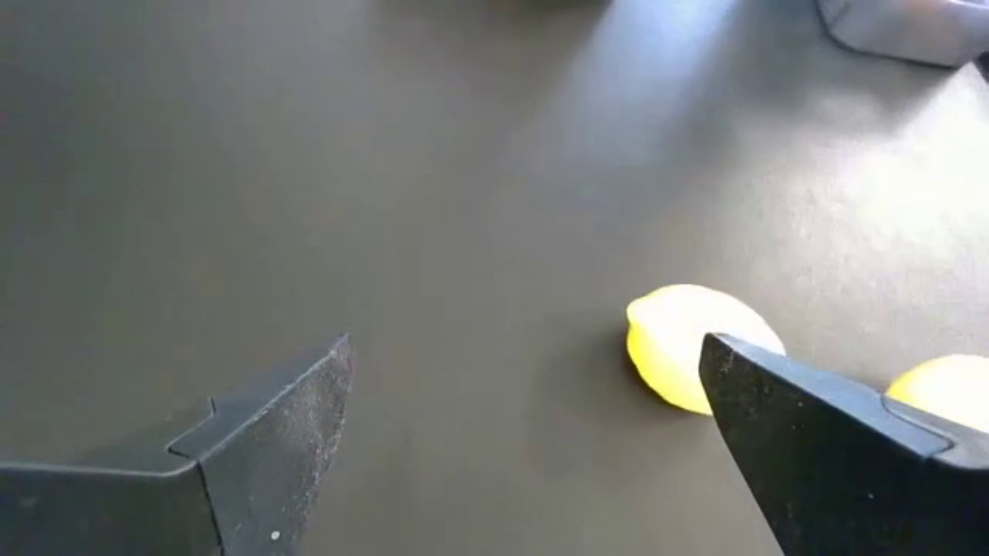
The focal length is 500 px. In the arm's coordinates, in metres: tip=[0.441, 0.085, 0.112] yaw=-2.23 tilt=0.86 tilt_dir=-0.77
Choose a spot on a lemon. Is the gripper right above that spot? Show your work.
Lemon: at (685, 311)
Where the gripper would land: (483, 452)
Gap right in the image ~ 0.082 m
Gap up in the image ~ 0.053 m
Image right, in the arm's axes = (cos(yaw), sin(yaw)) = (cos(-2.23), sin(-2.23)) = (-0.612, -0.790)
Image up, in the arm's axes = (-sin(yaw), cos(yaw)) = (0.790, -0.612)
Move = gap right * image right + gap up * image up = 0.082 * (-0.612, -0.790) + 0.053 * (0.790, -0.612) = (-0.008, -0.097) m
Goal = tip + move = (0.441, 0.085) + (-0.008, -0.097) = (0.433, -0.012) m
Length of the move = sqrt((-0.008)**2 + (-0.097)**2) = 0.097 m
Lined up (within 0.02 m)? 0.097 >= 0.02, so no
